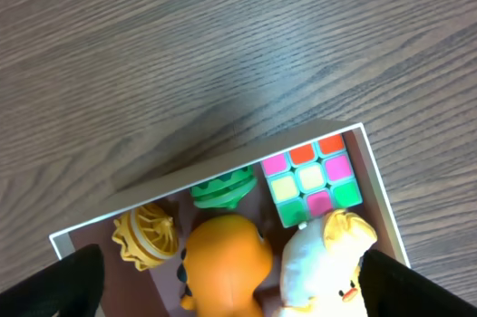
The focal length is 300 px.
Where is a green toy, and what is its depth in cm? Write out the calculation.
Position in the image: (219, 193)
Opposite edges: (195, 203), (256, 181)
Size in the image = √((256 − 195)² + (203 − 181)²) = 65 px
Actual size ≈ 4.6 cm
Distance from the camera = focal length × actual size ÷ size in the image = 300 × 4.6 ÷ 65 = 21.2 cm
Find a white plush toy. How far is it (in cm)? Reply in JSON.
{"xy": [325, 249], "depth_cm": 18.2}
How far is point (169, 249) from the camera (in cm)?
22.9
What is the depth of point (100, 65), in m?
0.246
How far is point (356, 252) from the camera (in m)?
0.183
